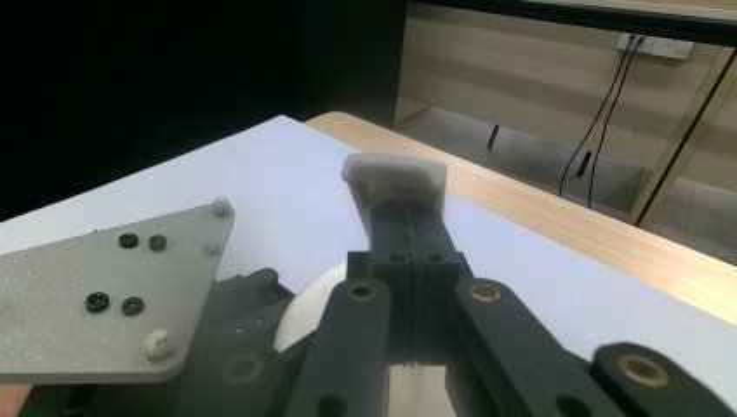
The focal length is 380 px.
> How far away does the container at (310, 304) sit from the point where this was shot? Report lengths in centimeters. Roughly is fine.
Somewhere near 14 centimeters.
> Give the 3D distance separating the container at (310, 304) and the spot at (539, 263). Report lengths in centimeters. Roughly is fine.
My estimate is 24 centimeters.
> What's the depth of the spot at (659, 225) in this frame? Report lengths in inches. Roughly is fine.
Around 54 inches.
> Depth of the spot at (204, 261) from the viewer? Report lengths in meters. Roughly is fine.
Somewhere near 0.10 meters.
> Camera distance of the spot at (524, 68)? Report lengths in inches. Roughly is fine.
Approximately 51 inches.
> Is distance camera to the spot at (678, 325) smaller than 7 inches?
Nope.
